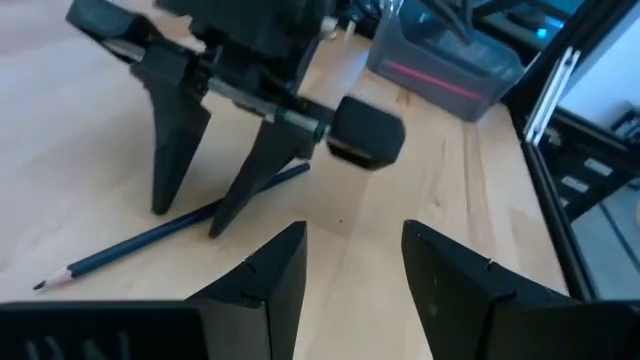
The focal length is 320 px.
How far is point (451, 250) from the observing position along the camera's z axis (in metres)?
0.08

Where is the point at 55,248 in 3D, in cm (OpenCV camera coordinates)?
(-12.9, 3.1, 15.4)

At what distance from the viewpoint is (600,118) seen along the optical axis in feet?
8.60

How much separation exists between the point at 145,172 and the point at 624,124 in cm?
348.4

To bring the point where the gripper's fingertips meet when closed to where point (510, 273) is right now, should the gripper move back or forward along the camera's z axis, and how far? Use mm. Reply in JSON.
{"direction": "back", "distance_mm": 43}

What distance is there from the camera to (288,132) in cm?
17.6

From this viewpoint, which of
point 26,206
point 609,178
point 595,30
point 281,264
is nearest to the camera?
point 281,264

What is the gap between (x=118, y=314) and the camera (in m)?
0.04

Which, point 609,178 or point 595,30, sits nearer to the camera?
point 595,30

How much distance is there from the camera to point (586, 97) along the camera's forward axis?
2.58m

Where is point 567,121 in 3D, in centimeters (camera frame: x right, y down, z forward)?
(41.3, -10.5, 54.1)

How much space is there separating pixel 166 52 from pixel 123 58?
0.03 meters

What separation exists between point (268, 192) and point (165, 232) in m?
0.07

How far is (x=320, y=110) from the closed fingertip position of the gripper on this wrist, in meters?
0.09

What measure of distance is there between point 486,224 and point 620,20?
15.67 inches

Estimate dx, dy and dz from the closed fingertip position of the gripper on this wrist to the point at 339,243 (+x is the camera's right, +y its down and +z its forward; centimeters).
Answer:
(0.1, 2.1, 10.7)

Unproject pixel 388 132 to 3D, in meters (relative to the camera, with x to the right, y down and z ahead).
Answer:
(0.034, -0.026, 0.166)

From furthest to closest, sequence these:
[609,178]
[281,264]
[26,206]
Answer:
[609,178], [26,206], [281,264]

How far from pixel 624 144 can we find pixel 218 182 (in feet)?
2.17

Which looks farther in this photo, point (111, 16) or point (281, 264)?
point (111, 16)

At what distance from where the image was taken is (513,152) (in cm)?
42.4

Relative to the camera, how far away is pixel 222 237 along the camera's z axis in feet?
0.62

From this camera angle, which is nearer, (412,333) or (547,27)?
(412,333)

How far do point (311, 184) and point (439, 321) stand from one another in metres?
0.18

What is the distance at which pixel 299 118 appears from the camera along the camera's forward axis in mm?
173

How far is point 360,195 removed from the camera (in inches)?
10.16

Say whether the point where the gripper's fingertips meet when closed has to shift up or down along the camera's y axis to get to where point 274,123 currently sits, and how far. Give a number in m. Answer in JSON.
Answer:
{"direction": "up", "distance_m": 0.052}
